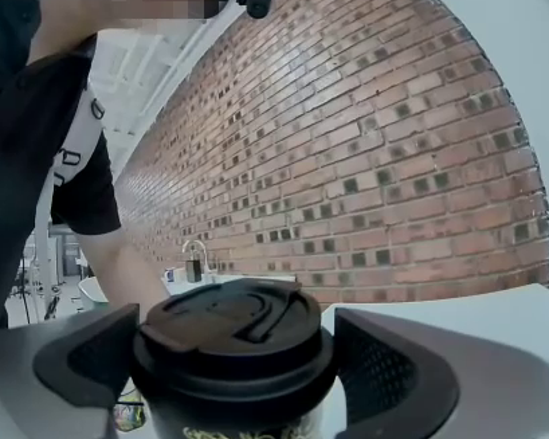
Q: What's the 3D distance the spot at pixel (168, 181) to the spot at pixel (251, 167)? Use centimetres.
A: 95.0 cm
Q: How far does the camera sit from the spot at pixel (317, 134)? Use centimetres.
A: 72.9 cm
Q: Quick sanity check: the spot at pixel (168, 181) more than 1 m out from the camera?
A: yep
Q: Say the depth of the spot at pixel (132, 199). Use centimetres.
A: 221.5 cm
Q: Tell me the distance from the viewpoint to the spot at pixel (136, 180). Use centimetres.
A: 212.3 cm
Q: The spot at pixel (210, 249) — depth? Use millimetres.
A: 1129 mm
